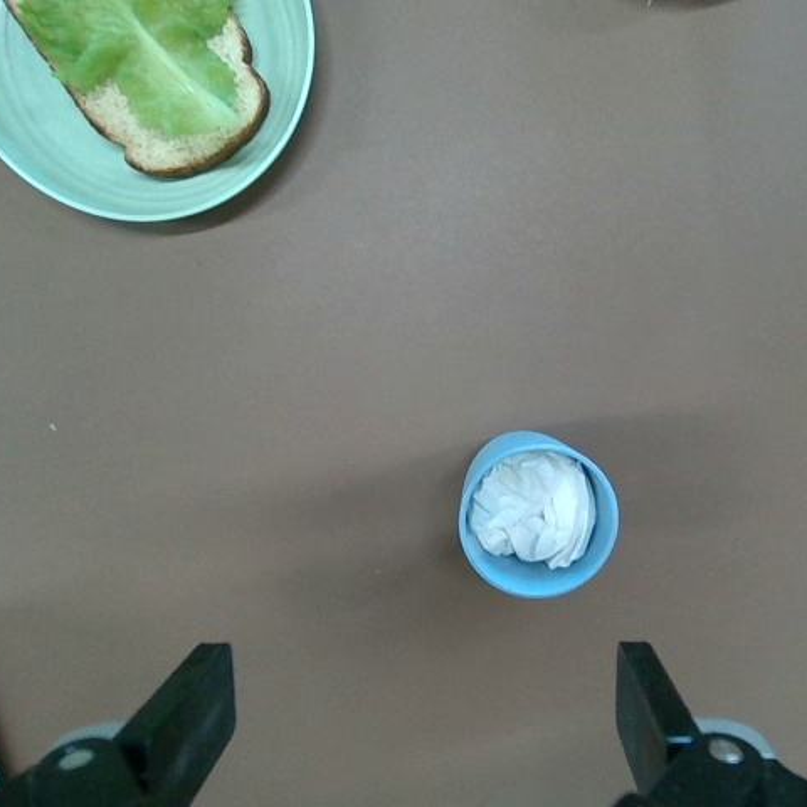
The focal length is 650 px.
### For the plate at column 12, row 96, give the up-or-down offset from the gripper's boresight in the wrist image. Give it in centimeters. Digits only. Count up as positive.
+22.3

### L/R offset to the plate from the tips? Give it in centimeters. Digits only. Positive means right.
-25.0

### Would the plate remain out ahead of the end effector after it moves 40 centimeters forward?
No.

